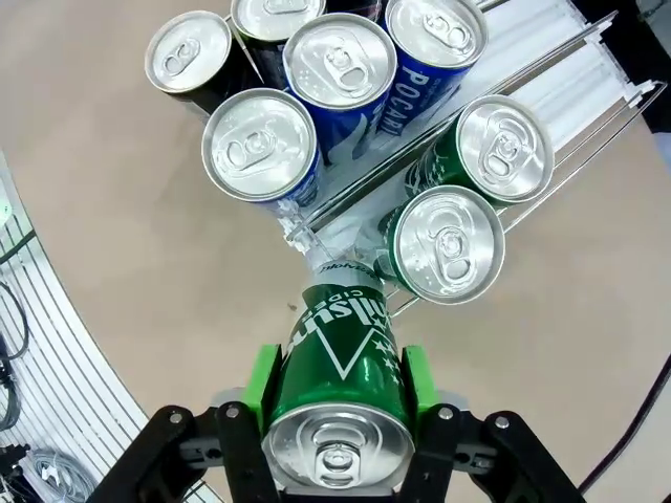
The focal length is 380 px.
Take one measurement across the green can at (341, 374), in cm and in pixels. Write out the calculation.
Physical size ≈ 4.0 cm
Edge pixels: (279, 379), (399, 371)
Apparent size = √((399 - 279)² + (379 - 371)²) = 120 px
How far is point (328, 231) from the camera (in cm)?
29.7
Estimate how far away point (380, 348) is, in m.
0.126
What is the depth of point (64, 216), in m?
0.308
